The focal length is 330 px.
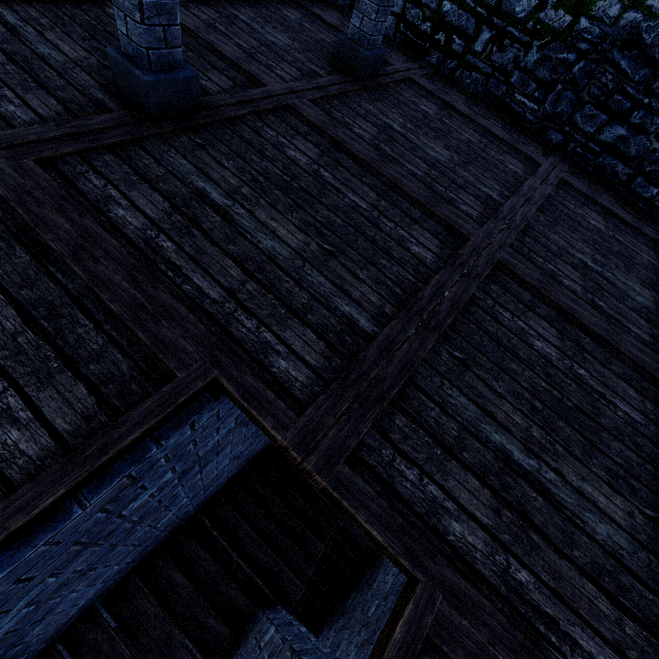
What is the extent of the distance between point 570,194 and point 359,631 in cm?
922

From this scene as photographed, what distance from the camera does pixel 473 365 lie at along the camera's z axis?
2.54 metres

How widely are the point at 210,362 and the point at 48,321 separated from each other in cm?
90

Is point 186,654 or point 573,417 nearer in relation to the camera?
point 573,417

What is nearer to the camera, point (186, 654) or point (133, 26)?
point (133, 26)

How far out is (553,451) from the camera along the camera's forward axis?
2314mm

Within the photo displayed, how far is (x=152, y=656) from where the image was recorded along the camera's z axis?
3529 millimetres

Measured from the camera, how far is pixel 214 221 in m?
2.58

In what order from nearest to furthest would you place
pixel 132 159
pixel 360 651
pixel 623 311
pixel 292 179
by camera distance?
pixel 132 159 → pixel 292 179 → pixel 623 311 → pixel 360 651

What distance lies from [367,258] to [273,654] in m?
3.43

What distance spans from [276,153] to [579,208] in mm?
4346

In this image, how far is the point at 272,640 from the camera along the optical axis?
3.01 meters

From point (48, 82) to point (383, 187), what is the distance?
318 cm

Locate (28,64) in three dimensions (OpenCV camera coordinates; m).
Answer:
(-2.70, -2.37, 2.95)

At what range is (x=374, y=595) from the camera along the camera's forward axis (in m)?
7.64

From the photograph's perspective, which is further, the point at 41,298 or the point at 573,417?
the point at 573,417

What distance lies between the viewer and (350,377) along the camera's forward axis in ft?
7.01

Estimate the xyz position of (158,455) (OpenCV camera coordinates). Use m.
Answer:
(-0.94, 0.69, 1.81)

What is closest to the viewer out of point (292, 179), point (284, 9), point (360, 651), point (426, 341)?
point (426, 341)

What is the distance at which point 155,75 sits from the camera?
276 cm

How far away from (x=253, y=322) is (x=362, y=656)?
762 cm

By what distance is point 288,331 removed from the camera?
2.23 m

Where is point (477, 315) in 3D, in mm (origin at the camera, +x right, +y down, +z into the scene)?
(1283, -121, 2861)
